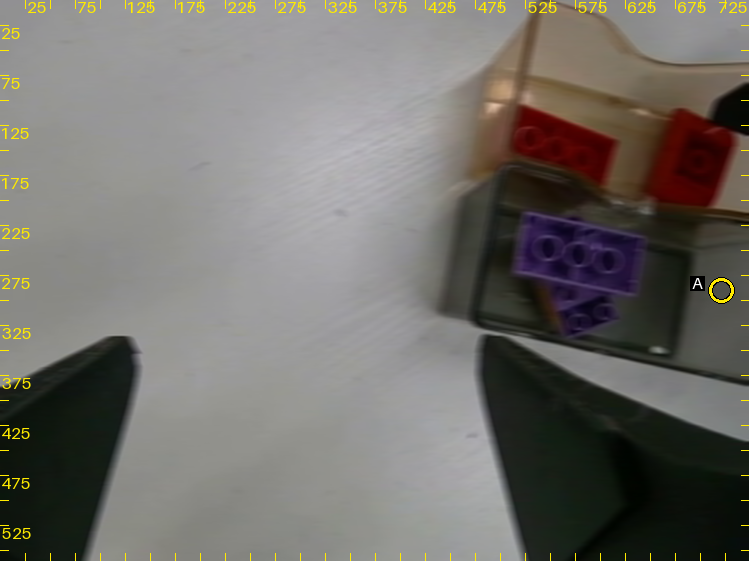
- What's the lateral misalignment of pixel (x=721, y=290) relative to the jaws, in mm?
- right 245 mm
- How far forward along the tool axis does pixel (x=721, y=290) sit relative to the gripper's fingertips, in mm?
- 133 mm
